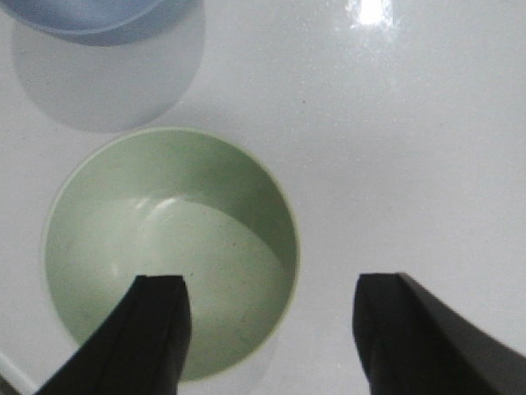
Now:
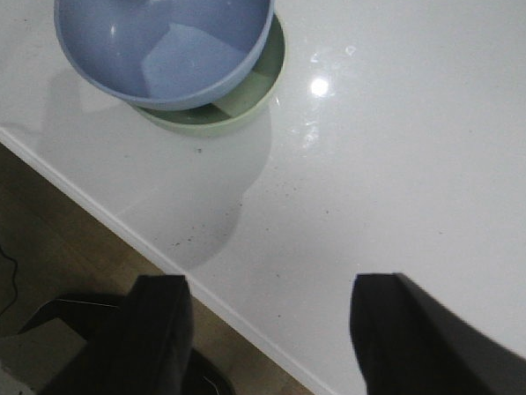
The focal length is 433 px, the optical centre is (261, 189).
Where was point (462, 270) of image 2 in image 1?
out of view
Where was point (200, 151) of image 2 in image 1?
hidden
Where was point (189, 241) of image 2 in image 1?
out of view
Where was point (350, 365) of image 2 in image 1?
out of view
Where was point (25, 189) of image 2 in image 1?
hidden
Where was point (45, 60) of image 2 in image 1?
out of view
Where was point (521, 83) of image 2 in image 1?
out of view
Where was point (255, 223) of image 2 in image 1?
out of view
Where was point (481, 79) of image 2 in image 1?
out of view
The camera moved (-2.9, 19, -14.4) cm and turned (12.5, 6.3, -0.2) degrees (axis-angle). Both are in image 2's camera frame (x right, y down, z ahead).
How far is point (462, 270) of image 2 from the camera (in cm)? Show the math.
Same point in image 1: out of view, so can't triangulate
Depth by eye ≈ 35.4 cm
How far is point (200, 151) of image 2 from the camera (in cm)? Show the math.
Same point in image 1: hidden, so can't triangulate
Depth by eye ≈ 38.2 cm
